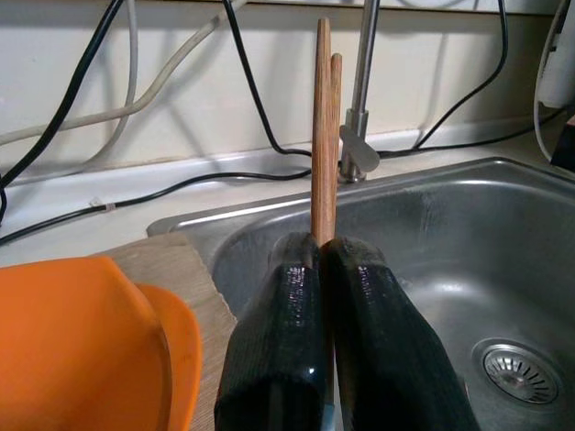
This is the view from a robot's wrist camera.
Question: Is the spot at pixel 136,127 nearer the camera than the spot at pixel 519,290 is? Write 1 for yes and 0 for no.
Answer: 1

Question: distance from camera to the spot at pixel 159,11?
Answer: 35.9 cm

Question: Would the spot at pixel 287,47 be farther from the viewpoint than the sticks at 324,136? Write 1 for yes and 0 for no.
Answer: 1

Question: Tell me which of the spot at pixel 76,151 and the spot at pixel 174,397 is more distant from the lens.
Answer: the spot at pixel 76,151

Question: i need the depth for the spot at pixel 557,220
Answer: 47.8 cm

